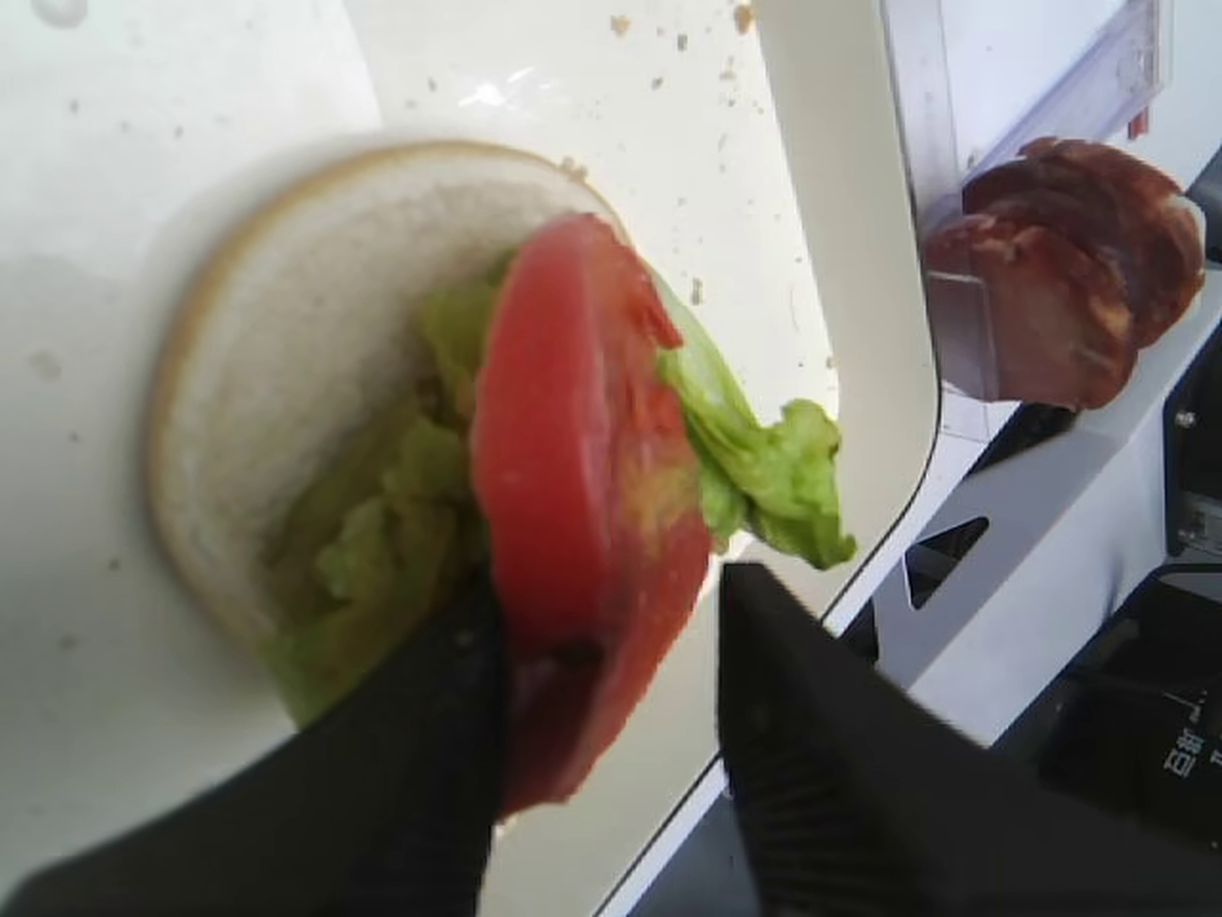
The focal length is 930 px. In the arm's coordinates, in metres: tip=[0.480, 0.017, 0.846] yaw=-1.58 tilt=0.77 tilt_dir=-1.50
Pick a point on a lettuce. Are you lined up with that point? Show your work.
Lettuce: at (764, 461)
Spot straight below the gripper: (384, 505)
Gap right in the picture ≈ 0.048 m
Gap up in the picture ≈ 0.007 m
Picture right, in the arm's axes = (cos(yaw), sin(yaw)) = (cos(-1.58), sin(-1.58)) = (-0.009, -1.000)
Picture up, in the arm's axes = (-sin(yaw), cos(yaw)) = (1.000, -0.009)
Move = gap right × picture right + gap up × picture up = 0.048 × (-0.009, -1.000) + 0.007 × (1.000, -0.009) = (0.007, -0.048) m
Goal = tip + move = (0.480, 0.017) + (0.007, -0.048) = (0.487, -0.031) m
Length of the move = √(0.007² + (-0.048)²) = 0.049 m
Lined up (within 0.02 m)? 0.049 ≥ 0.02, so no
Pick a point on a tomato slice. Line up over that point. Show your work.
Tomato slice: at (583, 488)
Spot straight below the gripper: (384, 505)
Gap right in the picture ≈ -0.013 m (measured in the arm's xy plane; from this camera angle, the point appears right of the landing spot)
Gap up in the picture ≈ 0.027 m
Picture right, in the arm's axes = (cos(yaw), sin(yaw)) = (cos(-1.58), sin(-1.58)) = (-0.009, -1.000)
Picture up, in the arm's axes = (-sin(yaw), cos(yaw)) = (1.000, -0.009)
Move = gap right × picture right + gap up × picture up = -0.013 × (-0.009, -1.000) + 0.027 × (1.000, -0.009) = (0.027, 0.013) m
Goal = tip + move = (0.480, 0.017) + (0.027, 0.013) = (0.507, 0.030) m
Length of the move = √(0.027² + 0.013²) = 0.030 m
Lined up already (within 0.02 m)? 0.030 ≥ 0.02, so no
